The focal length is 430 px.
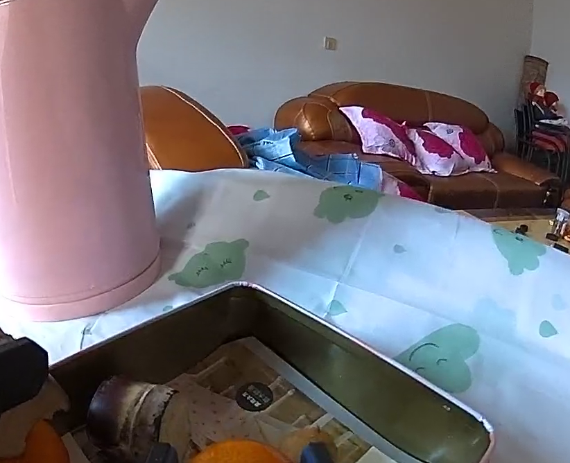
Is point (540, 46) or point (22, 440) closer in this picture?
point (22, 440)

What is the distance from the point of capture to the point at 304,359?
211 millimetres

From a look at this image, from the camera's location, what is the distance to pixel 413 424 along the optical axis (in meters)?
0.167

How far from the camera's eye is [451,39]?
317.6 centimetres

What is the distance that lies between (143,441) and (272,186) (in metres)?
0.249

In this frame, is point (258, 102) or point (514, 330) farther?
point (258, 102)

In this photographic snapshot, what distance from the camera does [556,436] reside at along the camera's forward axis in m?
0.191

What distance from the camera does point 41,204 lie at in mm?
238

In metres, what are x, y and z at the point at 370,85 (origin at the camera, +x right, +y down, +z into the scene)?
(0.587, -1.018, 2.758)

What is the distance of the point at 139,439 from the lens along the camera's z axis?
5.49 inches

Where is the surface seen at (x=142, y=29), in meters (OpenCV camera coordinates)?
(-0.090, -0.146, 0.260)

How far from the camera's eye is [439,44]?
3.137m

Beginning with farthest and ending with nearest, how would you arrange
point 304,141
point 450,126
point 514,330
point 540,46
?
point 540,46, point 450,126, point 304,141, point 514,330

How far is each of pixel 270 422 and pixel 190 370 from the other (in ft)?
0.181

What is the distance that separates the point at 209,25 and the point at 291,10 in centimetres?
56.0

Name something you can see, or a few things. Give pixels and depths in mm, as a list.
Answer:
- pink electric kettle (58, 145): 233 mm
- metal tray (377, 381): 178 mm
- cloud-print tablecloth (543, 353): 239 mm

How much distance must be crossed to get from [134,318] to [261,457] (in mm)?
190

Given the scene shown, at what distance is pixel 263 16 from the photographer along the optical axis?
95.88 inches
